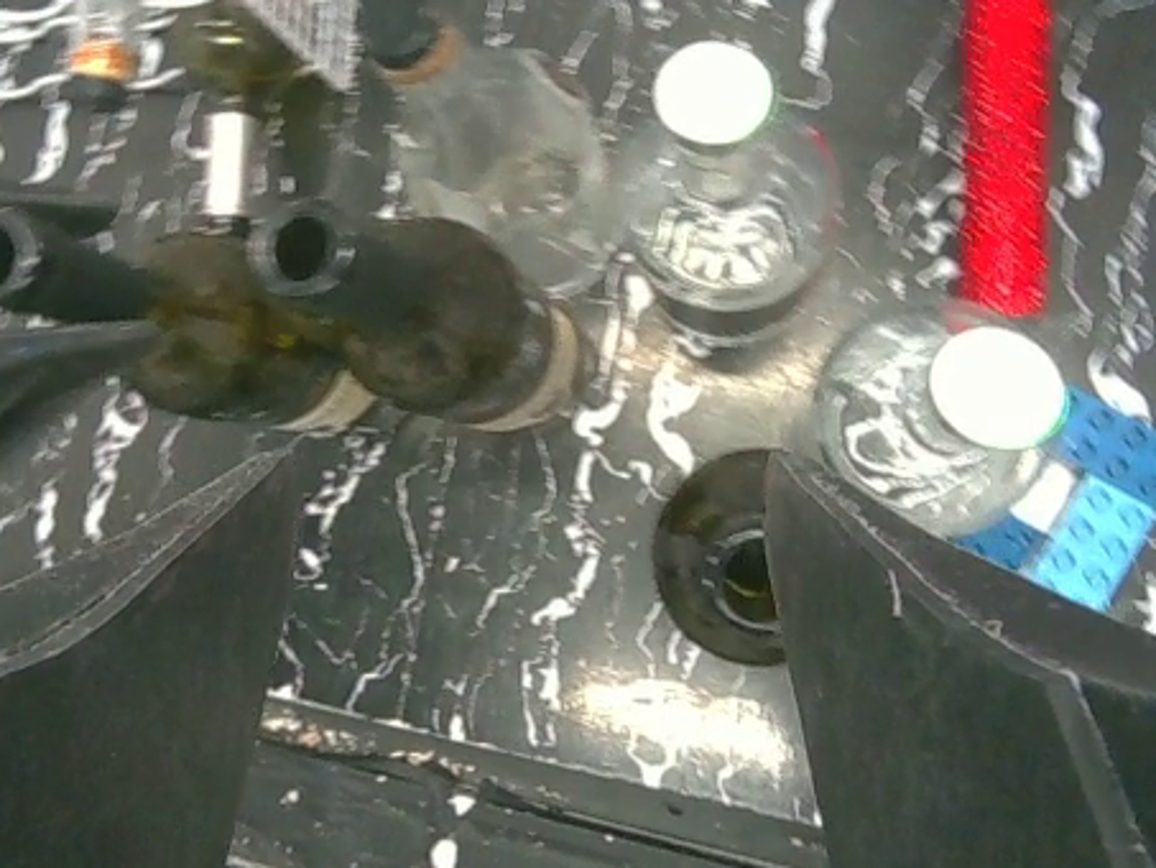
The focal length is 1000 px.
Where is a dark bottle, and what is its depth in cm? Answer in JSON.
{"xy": [440, 328], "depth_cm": 34.7}
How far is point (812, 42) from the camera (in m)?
0.55
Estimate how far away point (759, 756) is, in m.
0.50
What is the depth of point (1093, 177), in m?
0.51
